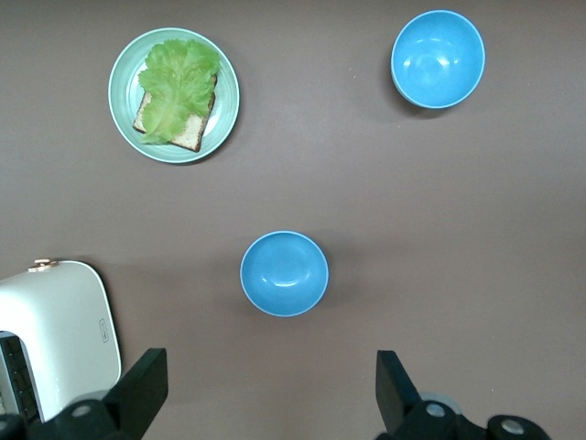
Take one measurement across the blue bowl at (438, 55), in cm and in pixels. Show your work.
Physical size ~ 13.0 cm
Endpoints: (391, 59), (484, 59)
Apparent size = 484 - 391 = 93 px
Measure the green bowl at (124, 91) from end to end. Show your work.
Physical size ~ 19.9 cm
Endpoints: (173, 27), (173, 162)
Apparent size = 162 - 27 = 135 px
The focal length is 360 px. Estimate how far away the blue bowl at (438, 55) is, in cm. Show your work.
Depth = focal length * physical size / apparent size = 360 * 13.0 / 93 = 50.3 cm
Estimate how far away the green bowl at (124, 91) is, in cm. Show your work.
Depth = focal length * physical size / apparent size = 360 * 19.9 / 135 = 53.1 cm
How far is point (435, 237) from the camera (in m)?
0.582
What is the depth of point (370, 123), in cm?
55.8
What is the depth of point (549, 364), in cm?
61.2
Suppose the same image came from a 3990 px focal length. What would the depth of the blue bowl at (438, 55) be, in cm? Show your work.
Depth = focal length * physical size / apparent size = 3990 * 13.0 / 93 = 557.7 cm
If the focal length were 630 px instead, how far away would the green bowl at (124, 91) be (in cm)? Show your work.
Depth = focal length * physical size / apparent size = 630 * 19.9 / 135 = 92.9 cm
